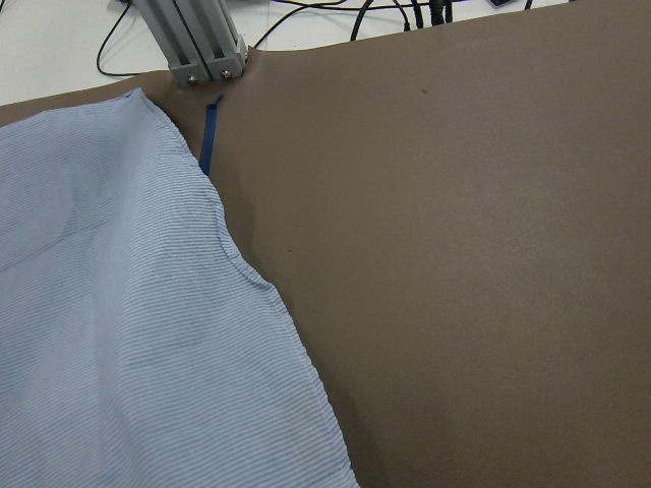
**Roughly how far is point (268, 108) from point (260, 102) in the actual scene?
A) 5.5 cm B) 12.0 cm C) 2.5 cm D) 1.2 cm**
D)

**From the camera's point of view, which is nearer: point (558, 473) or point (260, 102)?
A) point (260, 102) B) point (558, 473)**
B)

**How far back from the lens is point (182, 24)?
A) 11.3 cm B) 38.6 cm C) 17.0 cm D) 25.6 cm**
B)

